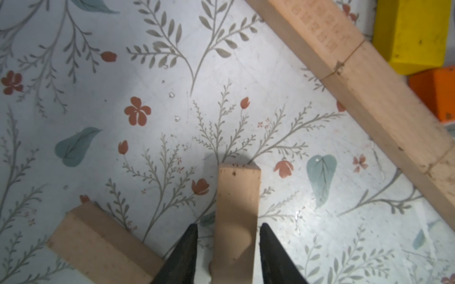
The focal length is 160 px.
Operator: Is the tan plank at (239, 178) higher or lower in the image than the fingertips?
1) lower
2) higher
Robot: 2
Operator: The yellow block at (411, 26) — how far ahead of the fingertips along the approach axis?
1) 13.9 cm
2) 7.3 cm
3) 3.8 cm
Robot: 3
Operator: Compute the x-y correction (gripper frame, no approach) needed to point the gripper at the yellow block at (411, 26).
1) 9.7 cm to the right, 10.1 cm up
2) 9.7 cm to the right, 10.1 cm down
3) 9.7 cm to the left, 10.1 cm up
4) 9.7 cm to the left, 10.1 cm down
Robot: 1
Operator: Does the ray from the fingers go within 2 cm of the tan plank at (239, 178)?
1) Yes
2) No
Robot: 2
